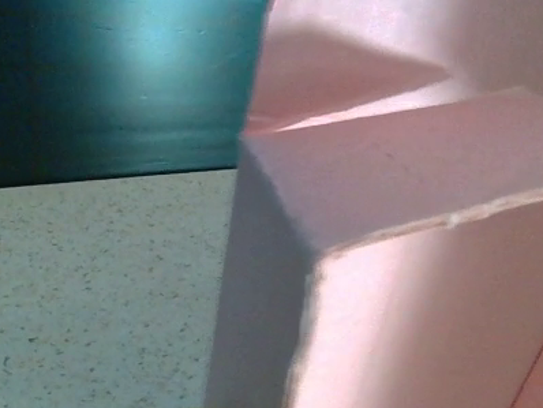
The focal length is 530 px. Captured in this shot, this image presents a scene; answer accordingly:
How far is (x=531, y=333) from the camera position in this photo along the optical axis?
135mm

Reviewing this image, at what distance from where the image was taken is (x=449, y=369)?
0.128m

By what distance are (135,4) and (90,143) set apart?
109 mm

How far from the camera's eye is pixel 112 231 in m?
0.369

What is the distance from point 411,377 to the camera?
12.4cm

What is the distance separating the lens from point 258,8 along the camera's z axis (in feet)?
1.422

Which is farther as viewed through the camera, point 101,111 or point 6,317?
point 101,111

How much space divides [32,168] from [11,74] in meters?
0.074

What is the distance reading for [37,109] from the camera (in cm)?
38.1

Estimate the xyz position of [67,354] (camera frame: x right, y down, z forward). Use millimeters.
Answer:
(-107, 78, 265)

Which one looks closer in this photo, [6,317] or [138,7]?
[6,317]

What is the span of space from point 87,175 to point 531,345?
0.365 metres

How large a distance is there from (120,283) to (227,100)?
20.1 centimetres

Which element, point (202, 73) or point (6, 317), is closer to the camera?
point (6, 317)

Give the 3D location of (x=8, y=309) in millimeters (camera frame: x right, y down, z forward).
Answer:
(-148, 59, 284)

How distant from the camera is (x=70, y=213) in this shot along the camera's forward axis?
14.85 inches

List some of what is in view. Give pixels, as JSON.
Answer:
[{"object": "folded pink panel", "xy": [269, 326]}]

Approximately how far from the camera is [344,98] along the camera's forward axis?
84 mm
